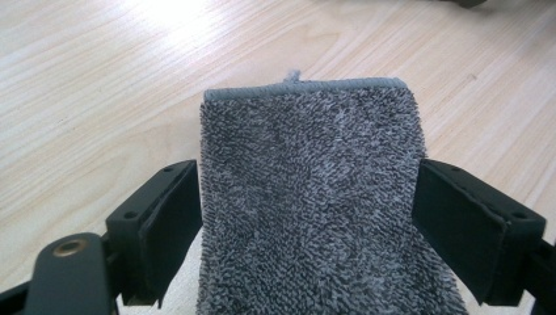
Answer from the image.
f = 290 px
Question: whether the surface at <425, 72> is farther from the viewer than the cloth at pixel <308, 184>
Answer yes or no.
Answer: yes

Question: From where the camera stands, is the surface at <123, 183> or the surface at <138, 209> closer? Reply in plain English.
Answer: the surface at <138, 209>

Question: Could you estimate how much farther the surface at <521, 118> is from the camera than the surface at <384, 253>? Reply in plain English.
Answer: 0.050 metres, approximately.

Question: Under 0.4 metres from the camera, the surface at <177, 20>? Answer yes or no.
Answer: yes

Question: Could you estimate how far the surface at <531, 145> is from the camera? Reply in plain English.
Answer: 0.165 metres or so.

